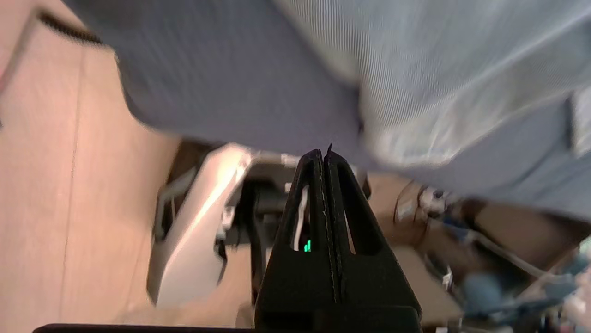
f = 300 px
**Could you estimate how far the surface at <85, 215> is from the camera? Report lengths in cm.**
Maybe 81.4 cm.

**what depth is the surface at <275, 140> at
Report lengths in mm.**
Depth: 235 mm.

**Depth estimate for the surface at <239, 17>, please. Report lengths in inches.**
It's about 6.7 in away.

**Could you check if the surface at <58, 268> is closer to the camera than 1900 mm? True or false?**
True.

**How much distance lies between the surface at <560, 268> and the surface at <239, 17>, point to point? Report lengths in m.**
They're about 1.563 m apart.

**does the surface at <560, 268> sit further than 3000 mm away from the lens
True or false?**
False.

